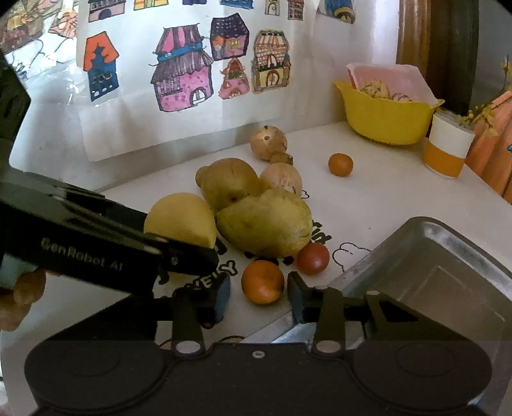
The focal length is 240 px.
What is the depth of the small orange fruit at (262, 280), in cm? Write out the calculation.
Physical size ≈ 3.0 cm
Edge pixels: (262, 260), (262, 305)
Size in pixels = 305 - 260 = 45 px
Distance from the camera = focal length * physical size / size in pixels = 240 * 3.0 / 45 = 16.0 cm
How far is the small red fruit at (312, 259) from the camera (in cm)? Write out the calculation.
Physical size ≈ 2.4 cm
Edge pixels: (302, 248), (323, 271)
Size in pixels = sqrt((323 - 302)^2 + (271 - 248)^2) = 31 px
Distance from the camera = focal length * physical size / size in pixels = 240 * 2.4 / 31 = 18.6 cm
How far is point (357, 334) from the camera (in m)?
0.13
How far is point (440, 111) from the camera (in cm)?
28.5
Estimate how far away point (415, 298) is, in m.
0.16
